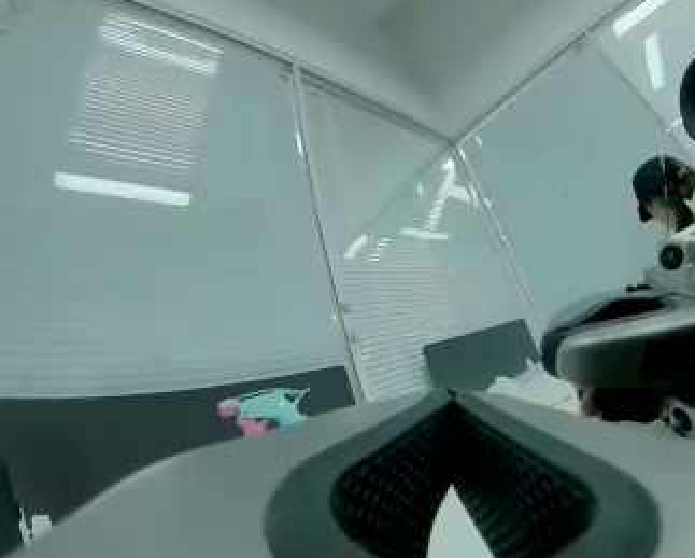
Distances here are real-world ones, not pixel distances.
> What is the distance between the spot at 584,35 and the spot at 250,63, measured point to point?
Straight-line distance, the spot at 584,35 to the spot at 250,63: 6.1 feet.
> Where along the depth axis is the spot at 485,154, counting from the camera?
The spot at 485,154 lies at roughly 6.1 feet from the camera.
> Identify whichever of the spot at 678,259 and the spot at 584,35 lies farther from the camera.
Seen from the camera, of the spot at 678,259 and the spot at 584,35 the further one is the spot at 584,35.
